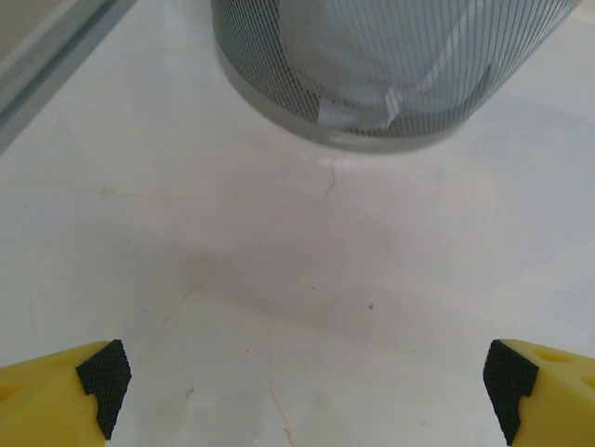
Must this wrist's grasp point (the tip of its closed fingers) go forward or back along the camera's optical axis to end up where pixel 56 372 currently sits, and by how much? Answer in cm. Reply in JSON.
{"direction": "back", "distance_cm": 1.9}

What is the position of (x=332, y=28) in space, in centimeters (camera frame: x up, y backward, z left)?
(9.1, -17.1, -1.6)

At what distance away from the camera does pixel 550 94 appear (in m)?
0.308

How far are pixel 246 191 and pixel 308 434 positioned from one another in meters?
0.131

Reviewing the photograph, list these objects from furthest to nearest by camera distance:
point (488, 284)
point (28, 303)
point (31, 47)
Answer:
point (31, 47) → point (488, 284) → point (28, 303)

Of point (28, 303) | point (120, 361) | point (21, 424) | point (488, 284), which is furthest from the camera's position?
point (488, 284)

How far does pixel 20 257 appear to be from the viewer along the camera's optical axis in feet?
0.588

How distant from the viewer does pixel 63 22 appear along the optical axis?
0.262m

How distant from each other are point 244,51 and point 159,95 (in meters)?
0.067

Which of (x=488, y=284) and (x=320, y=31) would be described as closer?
(x=320, y=31)

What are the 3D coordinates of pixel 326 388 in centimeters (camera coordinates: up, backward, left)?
(-7.9, -17.4, -1.4)

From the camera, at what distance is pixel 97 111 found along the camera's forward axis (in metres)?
0.227

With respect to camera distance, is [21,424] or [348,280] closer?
[21,424]

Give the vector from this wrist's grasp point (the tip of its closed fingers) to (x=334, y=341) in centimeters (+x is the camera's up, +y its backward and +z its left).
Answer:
(-2.5, -9.1, -1.7)

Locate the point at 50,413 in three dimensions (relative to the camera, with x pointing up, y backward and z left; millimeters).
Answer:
(-37, -70, 48)

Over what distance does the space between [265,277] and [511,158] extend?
20.2 centimetres

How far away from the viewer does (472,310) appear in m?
0.204

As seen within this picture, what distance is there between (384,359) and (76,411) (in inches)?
5.65

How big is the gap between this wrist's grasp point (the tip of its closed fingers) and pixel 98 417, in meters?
0.050

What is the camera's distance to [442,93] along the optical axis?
0.212 meters

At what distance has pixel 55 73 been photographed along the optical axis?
23.7cm

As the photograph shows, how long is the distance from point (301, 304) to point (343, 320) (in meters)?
0.023

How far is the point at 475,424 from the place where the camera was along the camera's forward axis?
176 millimetres

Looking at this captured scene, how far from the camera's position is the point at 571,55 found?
341mm

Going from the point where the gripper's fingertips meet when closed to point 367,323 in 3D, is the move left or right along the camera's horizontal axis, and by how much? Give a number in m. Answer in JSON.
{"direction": "right", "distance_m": 0.035}

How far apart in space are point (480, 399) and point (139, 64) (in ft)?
0.952
